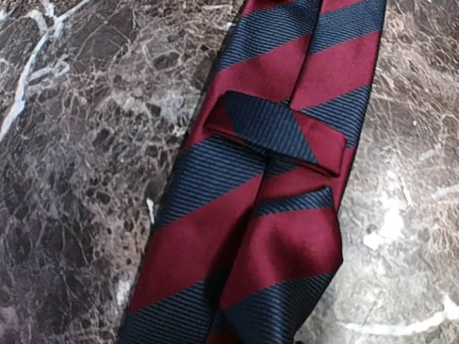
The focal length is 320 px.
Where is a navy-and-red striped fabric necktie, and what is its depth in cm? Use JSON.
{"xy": [244, 257], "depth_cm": 8.8}
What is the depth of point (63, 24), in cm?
11.8
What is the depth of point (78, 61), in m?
0.114
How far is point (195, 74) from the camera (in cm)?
11.8
